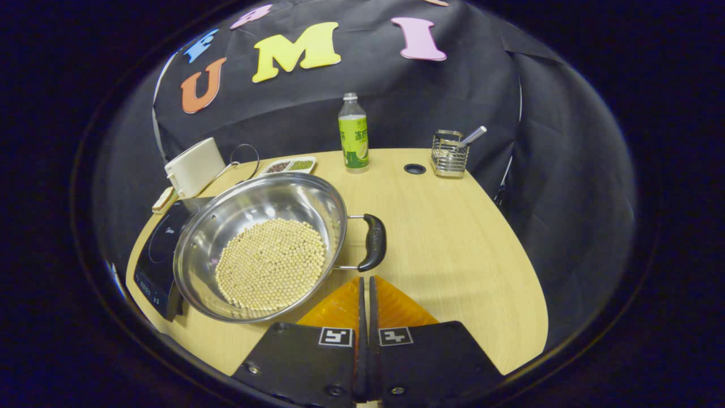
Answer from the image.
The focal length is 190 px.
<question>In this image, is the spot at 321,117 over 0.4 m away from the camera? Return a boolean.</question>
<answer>true</answer>
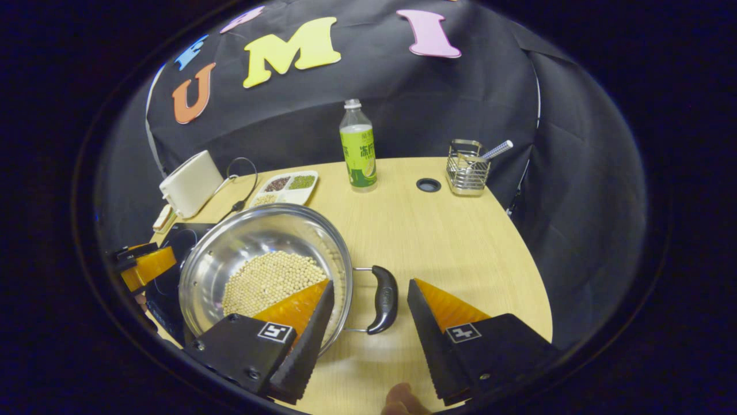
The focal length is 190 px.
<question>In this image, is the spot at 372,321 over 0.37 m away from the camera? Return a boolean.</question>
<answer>false</answer>
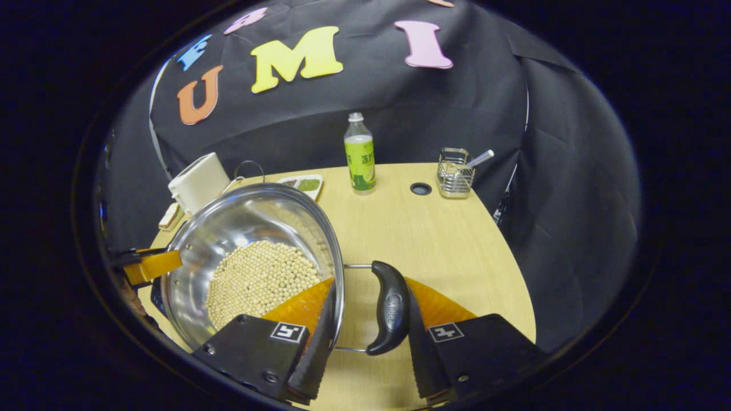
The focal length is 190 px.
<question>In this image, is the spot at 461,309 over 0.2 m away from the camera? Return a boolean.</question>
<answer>false</answer>
